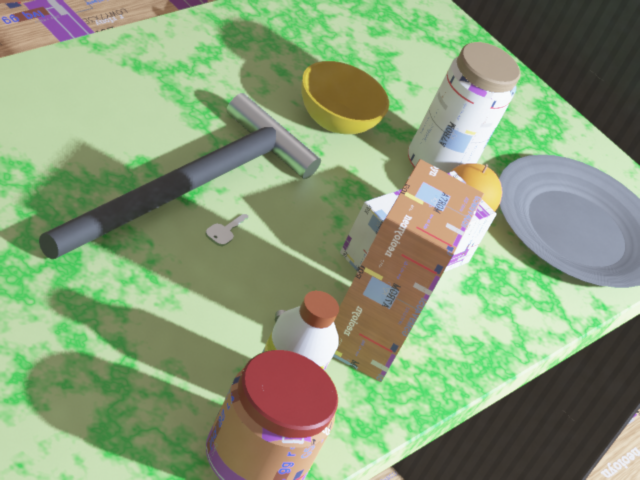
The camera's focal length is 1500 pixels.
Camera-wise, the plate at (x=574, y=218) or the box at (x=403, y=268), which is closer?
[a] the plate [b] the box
b
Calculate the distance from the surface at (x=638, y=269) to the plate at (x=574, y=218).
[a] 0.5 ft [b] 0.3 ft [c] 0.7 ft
b
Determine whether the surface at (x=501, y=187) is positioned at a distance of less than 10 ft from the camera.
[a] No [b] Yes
b
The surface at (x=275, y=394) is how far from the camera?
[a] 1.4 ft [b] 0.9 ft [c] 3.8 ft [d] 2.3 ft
c
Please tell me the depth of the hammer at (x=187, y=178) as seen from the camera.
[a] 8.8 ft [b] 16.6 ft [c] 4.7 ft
c
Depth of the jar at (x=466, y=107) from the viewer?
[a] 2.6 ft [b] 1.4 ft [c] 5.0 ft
c
